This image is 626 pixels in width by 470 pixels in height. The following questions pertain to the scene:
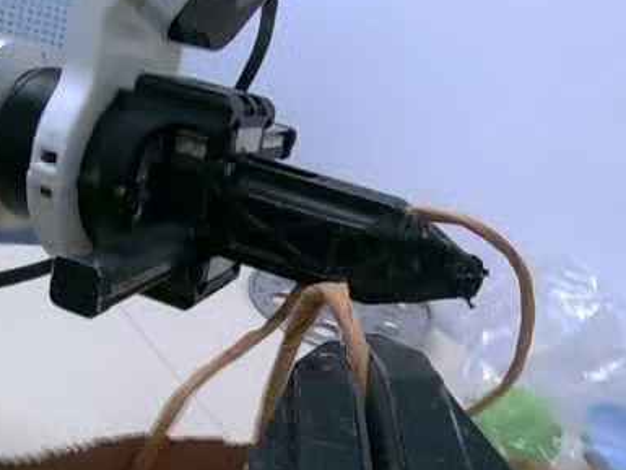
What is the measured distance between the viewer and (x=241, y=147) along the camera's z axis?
0.584 feet

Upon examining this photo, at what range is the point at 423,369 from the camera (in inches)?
3.18

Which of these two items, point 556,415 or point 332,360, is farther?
point 556,415

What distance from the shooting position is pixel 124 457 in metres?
0.136

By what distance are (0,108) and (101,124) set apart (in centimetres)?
3.7

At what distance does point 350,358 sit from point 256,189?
9.2cm

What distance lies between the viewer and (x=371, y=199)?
0.525 ft

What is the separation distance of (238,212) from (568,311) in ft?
1.494

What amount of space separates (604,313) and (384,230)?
46.9cm

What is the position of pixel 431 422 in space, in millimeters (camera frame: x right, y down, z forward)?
(13, 21, 69)

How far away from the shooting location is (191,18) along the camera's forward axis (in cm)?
16.3

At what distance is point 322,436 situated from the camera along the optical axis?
2.61 inches

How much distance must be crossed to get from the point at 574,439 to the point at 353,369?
0.471 metres

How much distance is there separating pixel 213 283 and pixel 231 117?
49mm

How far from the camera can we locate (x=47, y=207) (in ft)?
0.548

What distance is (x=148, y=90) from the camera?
172mm

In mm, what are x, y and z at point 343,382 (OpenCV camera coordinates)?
(4, 18, 77)

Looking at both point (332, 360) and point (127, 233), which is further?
point (127, 233)

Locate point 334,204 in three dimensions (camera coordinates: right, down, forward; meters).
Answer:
(0.005, -0.007, 0.163)

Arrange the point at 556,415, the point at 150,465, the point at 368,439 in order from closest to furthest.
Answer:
the point at 368,439 < the point at 150,465 < the point at 556,415

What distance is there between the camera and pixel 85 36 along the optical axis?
0.159 metres

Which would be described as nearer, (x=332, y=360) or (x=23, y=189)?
(x=332, y=360)

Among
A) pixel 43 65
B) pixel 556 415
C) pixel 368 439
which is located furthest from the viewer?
pixel 556 415
